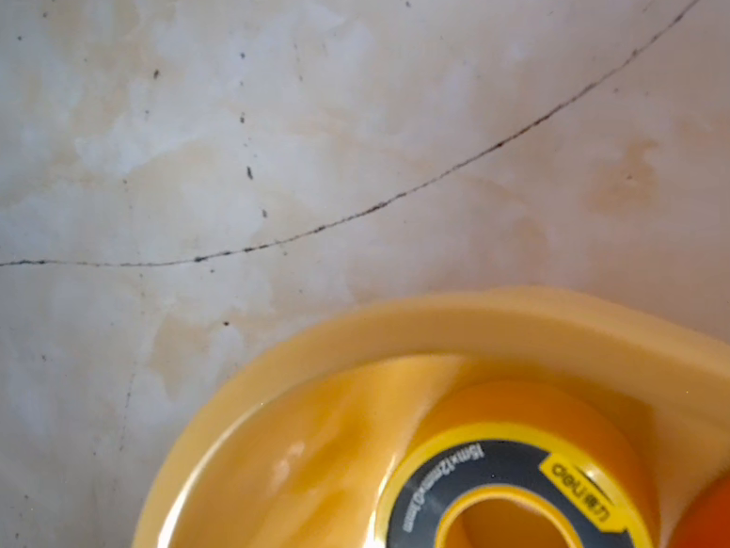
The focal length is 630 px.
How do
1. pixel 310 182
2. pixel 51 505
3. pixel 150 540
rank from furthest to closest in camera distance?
pixel 51 505 > pixel 310 182 > pixel 150 540

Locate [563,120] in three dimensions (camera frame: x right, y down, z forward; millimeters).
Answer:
(40, -29, 122)

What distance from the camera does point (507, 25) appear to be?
123 mm

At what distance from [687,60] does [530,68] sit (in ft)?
0.096

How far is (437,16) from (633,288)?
65 mm

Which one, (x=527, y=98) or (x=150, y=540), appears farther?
(x=527, y=98)

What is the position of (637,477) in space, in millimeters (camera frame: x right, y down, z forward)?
(51, 35, 113)

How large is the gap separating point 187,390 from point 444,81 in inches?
3.77

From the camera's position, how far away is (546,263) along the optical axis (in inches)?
5.02

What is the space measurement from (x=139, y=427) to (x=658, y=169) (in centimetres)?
14.0

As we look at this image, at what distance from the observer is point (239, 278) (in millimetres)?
155

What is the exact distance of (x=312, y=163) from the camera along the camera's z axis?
143 millimetres

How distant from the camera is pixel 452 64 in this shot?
128mm

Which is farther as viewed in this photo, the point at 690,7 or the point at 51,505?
the point at 51,505

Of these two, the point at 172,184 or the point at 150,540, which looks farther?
the point at 172,184

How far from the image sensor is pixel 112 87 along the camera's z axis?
159mm

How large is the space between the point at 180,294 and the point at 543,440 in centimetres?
9.6

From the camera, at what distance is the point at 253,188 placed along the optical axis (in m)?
0.150

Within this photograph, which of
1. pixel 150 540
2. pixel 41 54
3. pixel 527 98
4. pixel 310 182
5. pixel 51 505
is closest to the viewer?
pixel 150 540

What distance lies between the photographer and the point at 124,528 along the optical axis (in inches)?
7.15

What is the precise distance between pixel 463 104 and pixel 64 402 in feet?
0.430

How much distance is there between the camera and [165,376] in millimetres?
168

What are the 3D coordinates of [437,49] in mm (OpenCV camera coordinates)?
(16, -43, 129)
